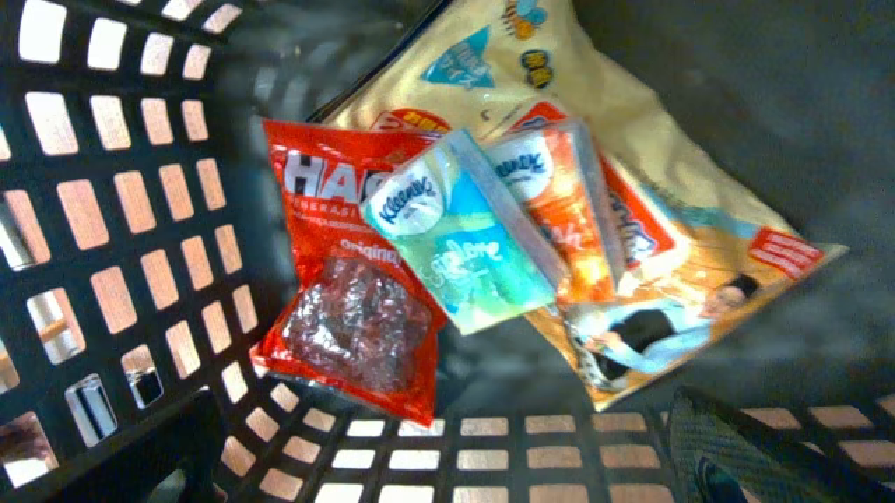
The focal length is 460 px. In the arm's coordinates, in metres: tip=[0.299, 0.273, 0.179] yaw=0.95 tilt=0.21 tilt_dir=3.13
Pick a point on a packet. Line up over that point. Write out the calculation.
Packet: at (442, 210)
Going straight down, the gripper lands at: (474, 274)
Gap right in the image ≈ -0.014 m
Gap up in the image ≈ 0.026 m
Image right, in the arm's axes = (cos(yaw), sin(yaw)) = (cos(0.95), sin(0.95)) = (0.582, 0.813)
Image up, in the arm's axes = (-sin(yaw), cos(yaw)) = (-0.813, 0.582)
Move = gap right × image right + gap up × image up = -0.014 × (0.582, 0.813) + 0.026 × (-0.813, 0.582) = (-0.029, 0.004) m
Goal = tip + move = (0.299, 0.273) + (-0.029, 0.004) = (0.270, 0.277) m
Length of the move = √((-0.029)² + 0.004²) = 0.029 m
Lined up before moving (within 0.02 m)? 0.029 ≥ 0.02, so no
